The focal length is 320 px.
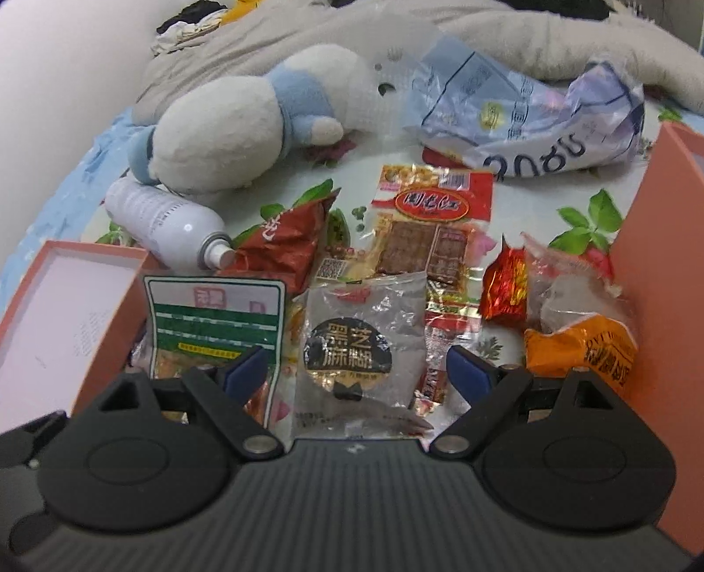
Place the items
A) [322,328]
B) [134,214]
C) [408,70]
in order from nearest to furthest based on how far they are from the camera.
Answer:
[322,328], [134,214], [408,70]

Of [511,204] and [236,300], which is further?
[511,204]

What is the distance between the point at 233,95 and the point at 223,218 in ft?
0.39

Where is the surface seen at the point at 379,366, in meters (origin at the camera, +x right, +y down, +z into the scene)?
(0.011, 0.048, 0.160)

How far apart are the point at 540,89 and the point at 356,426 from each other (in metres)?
0.37

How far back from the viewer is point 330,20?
0.35m

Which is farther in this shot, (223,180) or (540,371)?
(223,180)

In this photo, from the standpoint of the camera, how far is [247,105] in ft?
0.76

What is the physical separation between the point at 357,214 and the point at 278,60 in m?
0.27

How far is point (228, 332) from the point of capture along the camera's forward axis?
193 mm

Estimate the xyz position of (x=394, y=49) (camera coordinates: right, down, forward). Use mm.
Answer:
(37, -221, 270)

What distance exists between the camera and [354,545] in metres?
0.03

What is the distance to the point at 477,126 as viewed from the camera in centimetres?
26.8

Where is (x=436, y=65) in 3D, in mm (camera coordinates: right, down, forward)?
(79, -204, 271)

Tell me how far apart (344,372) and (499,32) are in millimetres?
444

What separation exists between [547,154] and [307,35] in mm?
336

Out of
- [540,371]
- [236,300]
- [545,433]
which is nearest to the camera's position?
[545,433]

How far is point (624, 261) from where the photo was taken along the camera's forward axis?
171 millimetres

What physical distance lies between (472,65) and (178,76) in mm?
602

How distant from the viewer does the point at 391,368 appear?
0.16 m

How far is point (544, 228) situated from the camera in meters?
0.22

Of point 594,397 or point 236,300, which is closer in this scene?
point 594,397

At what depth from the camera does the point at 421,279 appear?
19.0 centimetres
